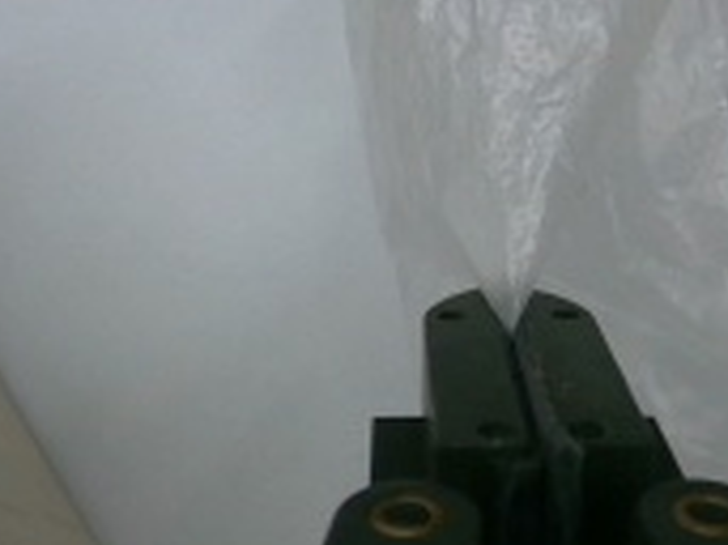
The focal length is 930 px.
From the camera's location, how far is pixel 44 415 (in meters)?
0.199

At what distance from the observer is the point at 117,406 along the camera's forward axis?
194 millimetres

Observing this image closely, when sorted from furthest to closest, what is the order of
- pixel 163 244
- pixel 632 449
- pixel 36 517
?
pixel 163 244 → pixel 36 517 → pixel 632 449

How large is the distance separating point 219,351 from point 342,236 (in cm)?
3.5

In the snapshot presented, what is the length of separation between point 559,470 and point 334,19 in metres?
0.165

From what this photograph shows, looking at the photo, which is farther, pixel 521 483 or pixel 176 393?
pixel 176 393

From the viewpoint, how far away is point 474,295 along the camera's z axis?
4.96 inches

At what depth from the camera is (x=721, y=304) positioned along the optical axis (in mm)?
157

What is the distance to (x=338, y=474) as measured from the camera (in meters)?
0.172

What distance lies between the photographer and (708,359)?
0.153m

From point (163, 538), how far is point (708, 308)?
11.0 cm

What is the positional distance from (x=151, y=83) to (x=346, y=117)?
5.5cm

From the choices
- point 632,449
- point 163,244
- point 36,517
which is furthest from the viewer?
point 163,244

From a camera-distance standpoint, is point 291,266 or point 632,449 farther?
point 291,266

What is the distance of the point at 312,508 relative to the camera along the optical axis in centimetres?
17.1

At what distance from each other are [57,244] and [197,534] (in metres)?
0.081

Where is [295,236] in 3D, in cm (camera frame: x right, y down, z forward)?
(-1.4, -0.8, 19.9)

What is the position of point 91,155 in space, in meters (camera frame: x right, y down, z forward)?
(-0.065, -0.028, 0.228)

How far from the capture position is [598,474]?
77 mm

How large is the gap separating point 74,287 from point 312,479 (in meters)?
0.076

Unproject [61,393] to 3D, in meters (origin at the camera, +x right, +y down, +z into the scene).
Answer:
(-0.064, 0.026, 0.199)

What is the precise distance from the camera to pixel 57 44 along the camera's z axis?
0.822 feet

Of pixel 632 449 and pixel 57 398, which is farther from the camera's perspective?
pixel 57 398
